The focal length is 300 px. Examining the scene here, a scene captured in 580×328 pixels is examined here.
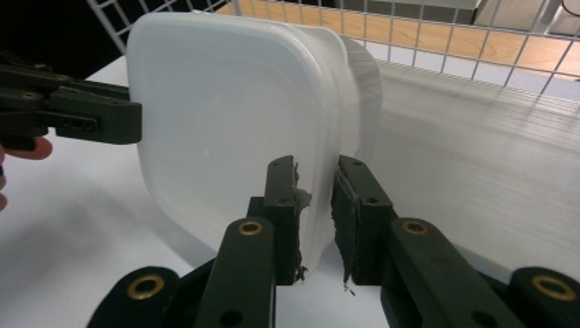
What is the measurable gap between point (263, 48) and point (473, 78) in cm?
24.6

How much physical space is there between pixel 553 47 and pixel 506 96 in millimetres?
141

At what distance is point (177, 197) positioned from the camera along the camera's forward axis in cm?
18.6

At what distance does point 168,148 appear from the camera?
175 mm

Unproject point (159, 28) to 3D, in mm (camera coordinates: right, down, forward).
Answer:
(-62, -65, 141)

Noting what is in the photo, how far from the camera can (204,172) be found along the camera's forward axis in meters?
0.169

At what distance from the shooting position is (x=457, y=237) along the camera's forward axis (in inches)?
6.80

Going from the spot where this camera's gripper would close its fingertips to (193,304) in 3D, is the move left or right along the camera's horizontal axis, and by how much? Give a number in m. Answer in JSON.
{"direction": "left", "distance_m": 0.029}

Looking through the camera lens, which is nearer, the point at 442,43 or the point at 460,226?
the point at 460,226

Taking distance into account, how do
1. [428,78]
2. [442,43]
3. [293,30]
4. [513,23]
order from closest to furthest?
[293,30], [428,78], [442,43], [513,23]

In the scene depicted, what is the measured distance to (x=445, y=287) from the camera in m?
0.052

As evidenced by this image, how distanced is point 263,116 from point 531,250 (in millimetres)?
162

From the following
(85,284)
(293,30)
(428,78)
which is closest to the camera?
(293,30)

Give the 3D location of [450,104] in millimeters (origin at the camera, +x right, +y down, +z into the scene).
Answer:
(129, -48, 238)

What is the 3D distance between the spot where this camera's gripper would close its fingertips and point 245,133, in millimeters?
42

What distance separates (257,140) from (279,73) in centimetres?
3.8

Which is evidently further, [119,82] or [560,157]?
[119,82]

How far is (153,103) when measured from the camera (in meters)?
0.167

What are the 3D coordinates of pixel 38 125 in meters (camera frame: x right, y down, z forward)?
(-0.125, -0.019, 0.147)

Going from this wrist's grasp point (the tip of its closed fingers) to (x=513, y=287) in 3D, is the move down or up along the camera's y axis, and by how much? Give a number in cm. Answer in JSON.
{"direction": "down", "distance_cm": 1.8}

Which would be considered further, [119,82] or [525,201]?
[119,82]

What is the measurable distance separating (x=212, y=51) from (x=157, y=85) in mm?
55

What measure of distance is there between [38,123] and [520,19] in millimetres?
1658

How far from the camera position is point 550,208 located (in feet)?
0.566

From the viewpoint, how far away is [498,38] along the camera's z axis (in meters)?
0.339

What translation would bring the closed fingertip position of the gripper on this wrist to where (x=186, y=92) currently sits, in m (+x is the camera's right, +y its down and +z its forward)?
(-0.061, -0.043, 0.039)

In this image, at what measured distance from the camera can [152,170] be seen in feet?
0.613
